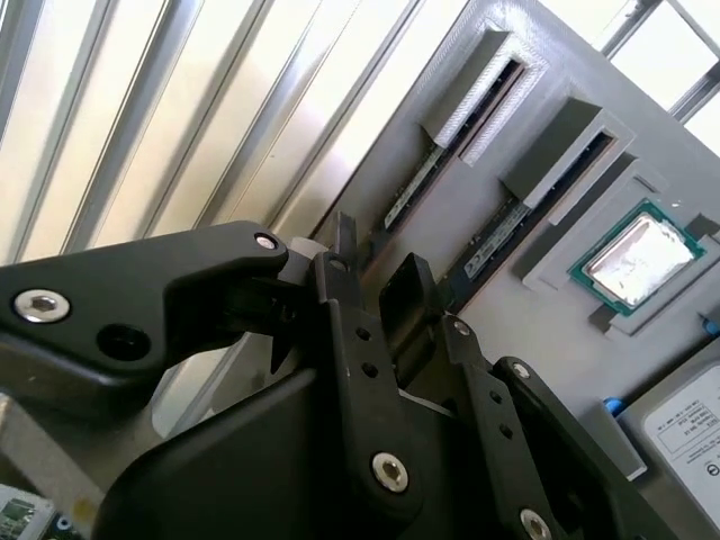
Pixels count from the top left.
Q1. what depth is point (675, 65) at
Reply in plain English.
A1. The scene depth at point (675, 65) is 150 mm.

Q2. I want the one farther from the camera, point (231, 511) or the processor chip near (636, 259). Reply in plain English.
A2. Measured from the camera, the farther of point (231, 511) and the processor chip near (636, 259) is the processor chip near (636, 259).

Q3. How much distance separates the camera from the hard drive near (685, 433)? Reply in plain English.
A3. In camera coordinates, the hard drive near (685, 433) has a depth of 185 mm.

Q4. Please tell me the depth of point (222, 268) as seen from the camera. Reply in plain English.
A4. Measured from the camera, point (222, 268) is 92 mm away.

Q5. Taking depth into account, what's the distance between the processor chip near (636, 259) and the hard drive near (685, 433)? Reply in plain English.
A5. From the processor chip near (636, 259) to the hard drive near (685, 433) it is 83 mm.

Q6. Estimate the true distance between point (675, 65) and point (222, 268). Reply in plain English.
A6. The estimated distance from point (222, 268) to point (675, 65) is 163 mm.

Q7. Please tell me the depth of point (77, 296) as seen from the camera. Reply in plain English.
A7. Point (77, 296) is at a depth of 65 mm.

